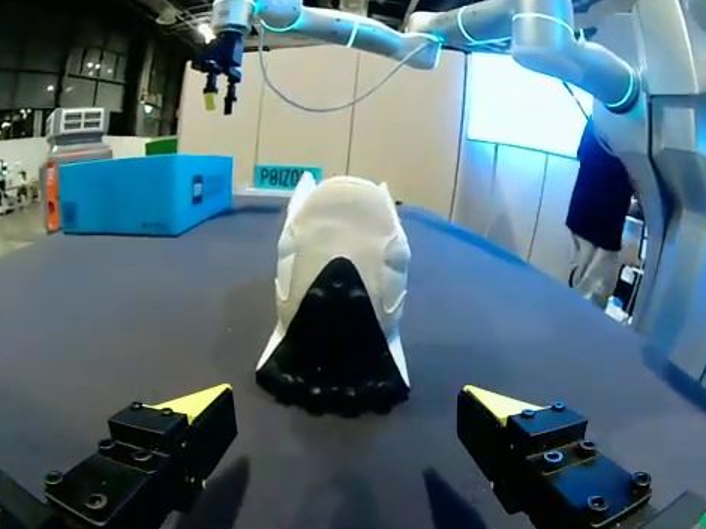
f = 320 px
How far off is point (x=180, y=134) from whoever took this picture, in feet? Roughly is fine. About 8 ft
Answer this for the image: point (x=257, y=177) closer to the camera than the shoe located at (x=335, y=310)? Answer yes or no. No
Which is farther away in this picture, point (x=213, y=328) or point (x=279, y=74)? Point (x=279, y=74)
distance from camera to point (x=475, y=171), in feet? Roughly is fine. About 7 ft
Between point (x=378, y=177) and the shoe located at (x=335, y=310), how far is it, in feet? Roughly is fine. About 7 ft
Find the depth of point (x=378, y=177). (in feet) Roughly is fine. About 8 ft
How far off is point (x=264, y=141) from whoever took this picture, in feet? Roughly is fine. About 8 ft
